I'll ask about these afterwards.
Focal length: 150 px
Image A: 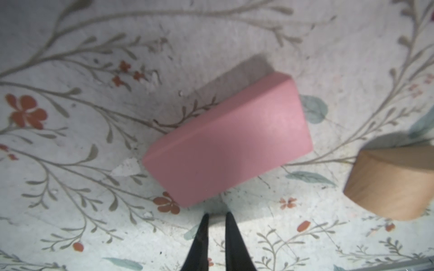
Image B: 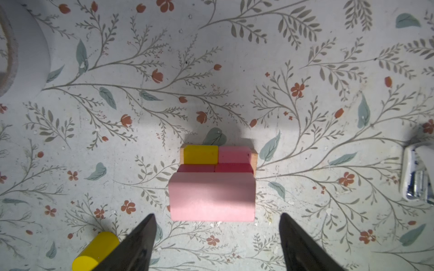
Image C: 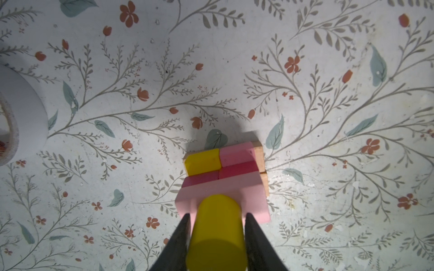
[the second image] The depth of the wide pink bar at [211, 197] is 10 cm.
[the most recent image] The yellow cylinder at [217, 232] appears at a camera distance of 7 cm.
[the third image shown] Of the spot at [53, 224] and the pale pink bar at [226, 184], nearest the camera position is the pale pink bar at [226, 184].
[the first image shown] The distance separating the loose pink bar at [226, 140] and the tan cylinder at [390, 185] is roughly 8 cm.
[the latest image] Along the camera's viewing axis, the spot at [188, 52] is 13 cm out.
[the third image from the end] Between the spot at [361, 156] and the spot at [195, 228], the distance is 10 cm.
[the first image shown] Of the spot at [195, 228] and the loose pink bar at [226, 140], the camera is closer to the loose pink bar at [226, 140].
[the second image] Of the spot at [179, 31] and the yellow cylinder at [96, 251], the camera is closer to the spot at [179, 31].
